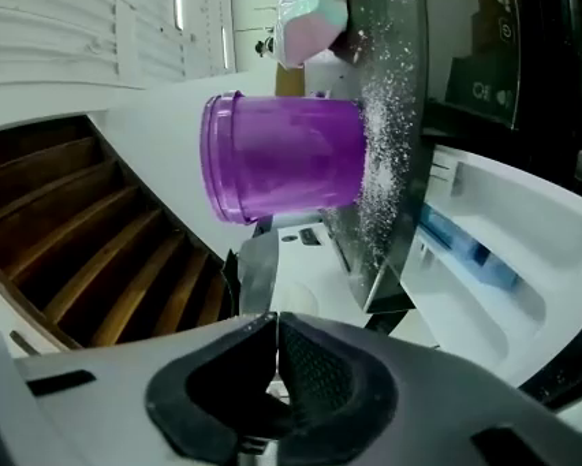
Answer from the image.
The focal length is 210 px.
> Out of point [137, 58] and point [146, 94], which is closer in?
point [146, 94]
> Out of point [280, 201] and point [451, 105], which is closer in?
point [451, 105]
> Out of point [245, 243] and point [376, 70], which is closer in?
point [376, 70]
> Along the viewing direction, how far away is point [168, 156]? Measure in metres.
approx. 1.40 metres
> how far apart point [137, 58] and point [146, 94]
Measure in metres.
approx. 0.98 metres
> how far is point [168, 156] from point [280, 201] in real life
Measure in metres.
approx. 1.61 metres
